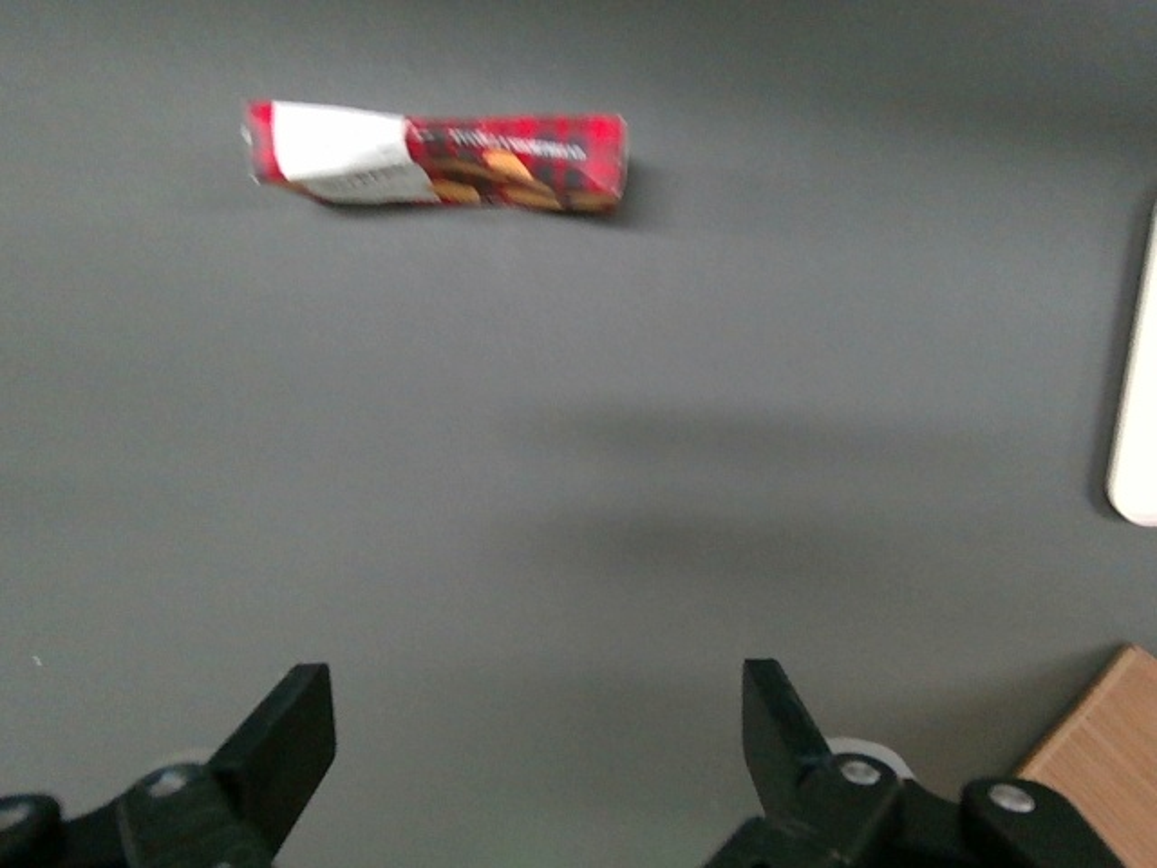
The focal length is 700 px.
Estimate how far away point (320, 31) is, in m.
0.468
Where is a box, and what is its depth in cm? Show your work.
Location: (440, 156)
Edge pixels: (249, 151), (626, 166)
Size in pixels = √((626 − 249)² + (166 − 151)²) = 377 px
Physical size ≈ 21.4 cm
Distance = focal length × physical size ÷ size in pixels = 700 × 21.4 ÷ 377 = 39.7 cm
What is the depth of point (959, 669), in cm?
58.9
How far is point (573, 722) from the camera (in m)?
0.600
